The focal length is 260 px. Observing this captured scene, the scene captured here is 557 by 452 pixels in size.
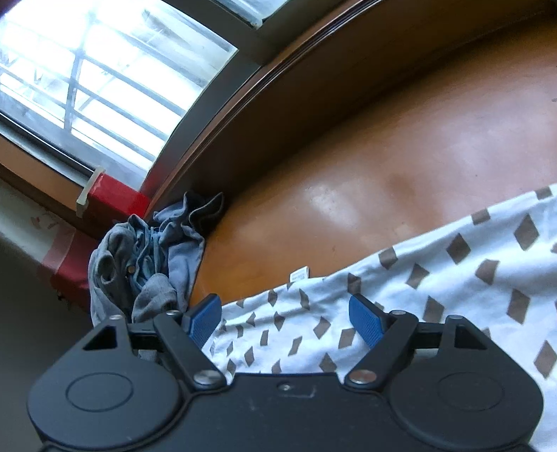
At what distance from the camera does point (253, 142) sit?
0.341 m

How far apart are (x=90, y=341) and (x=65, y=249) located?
86.8 cm

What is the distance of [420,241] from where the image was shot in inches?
5.22

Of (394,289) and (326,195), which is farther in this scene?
(326,195)

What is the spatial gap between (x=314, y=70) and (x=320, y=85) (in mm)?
20

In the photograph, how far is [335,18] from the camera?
199 millimetres

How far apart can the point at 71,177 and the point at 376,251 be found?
873 mm

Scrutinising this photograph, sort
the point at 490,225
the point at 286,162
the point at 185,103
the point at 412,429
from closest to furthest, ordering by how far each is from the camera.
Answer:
1. the point at 412,429
2. the point at 490,225
3. the point at 286,162
4. the point at 185,103

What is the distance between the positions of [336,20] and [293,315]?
276mm

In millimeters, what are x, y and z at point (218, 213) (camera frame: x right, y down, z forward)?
(-94, -20, 408)

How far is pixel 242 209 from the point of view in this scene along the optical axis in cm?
36.4

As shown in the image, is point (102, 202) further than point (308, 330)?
Yes

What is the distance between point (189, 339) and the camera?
0.250 ft

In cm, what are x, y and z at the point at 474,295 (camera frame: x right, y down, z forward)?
(9.5, 3.3, 9.8)

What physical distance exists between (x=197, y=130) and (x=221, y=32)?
21.8cm

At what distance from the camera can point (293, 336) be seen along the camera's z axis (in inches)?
6.92

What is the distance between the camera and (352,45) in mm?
212

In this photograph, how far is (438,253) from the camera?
12.4cm

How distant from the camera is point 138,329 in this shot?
8.4cm

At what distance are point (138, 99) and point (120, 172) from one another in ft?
0.880

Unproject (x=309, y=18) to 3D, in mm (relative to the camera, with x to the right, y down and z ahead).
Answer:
(40, -282, 272)

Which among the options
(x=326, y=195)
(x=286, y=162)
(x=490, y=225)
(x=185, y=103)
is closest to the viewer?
(x=490, y=225)

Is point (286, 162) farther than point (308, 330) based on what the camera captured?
Yes
